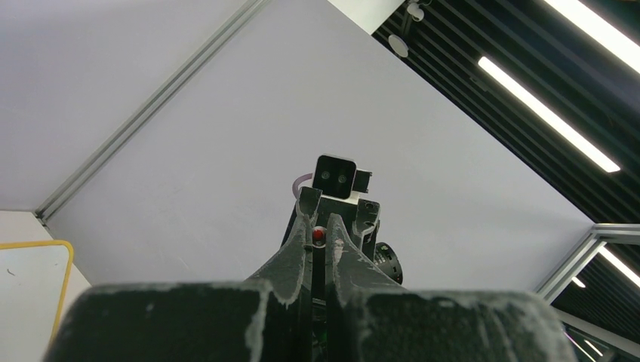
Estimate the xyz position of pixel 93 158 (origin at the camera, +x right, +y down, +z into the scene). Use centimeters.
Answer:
(-61.7, -6.2, 85.9)

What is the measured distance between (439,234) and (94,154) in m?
0.911

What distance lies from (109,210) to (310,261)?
0.958 metres

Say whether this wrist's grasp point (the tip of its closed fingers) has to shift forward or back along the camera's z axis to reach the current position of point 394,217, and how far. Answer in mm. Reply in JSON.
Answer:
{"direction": "forward", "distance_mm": 644}

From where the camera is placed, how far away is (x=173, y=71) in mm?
874

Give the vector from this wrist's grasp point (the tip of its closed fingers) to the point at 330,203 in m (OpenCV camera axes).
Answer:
(0.007, 0.002, 0.164)

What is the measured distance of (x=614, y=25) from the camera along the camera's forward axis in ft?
4.920

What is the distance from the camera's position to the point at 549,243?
75.2 centimetres

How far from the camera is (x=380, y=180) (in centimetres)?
81.0

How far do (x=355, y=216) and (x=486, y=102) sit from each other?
277.7 centimetres

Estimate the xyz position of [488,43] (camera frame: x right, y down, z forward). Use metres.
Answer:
(1.131, -0.962, 2.239)

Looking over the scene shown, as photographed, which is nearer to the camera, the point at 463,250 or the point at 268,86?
the point at 463,250

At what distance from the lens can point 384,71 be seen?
0.851 meters

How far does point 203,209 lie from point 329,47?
0.543 meters

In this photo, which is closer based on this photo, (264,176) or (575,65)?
(264,176)

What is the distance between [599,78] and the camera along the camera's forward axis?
1.764 m

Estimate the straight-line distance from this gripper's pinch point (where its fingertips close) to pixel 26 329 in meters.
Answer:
0.464

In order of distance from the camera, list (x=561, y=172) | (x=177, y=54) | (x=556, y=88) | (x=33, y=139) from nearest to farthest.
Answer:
(x=33, y=139) → (x=177, y=54) → (x=556, y=88) → (x=561, y=172)

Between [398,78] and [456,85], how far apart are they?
2246mm

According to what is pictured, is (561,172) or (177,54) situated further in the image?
(561,172)

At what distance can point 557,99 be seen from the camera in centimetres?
210.0

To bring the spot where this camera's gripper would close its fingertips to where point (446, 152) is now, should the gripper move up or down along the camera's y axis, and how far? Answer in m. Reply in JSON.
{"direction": "up", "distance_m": 0.091}

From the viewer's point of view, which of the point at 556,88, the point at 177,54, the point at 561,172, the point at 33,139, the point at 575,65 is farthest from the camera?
the point at 561,172

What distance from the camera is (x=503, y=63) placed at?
2.252 m

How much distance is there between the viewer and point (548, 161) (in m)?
2.589

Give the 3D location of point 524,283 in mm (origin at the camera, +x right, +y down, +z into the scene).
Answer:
(458, 235, 745)

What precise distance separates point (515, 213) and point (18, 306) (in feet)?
2.963
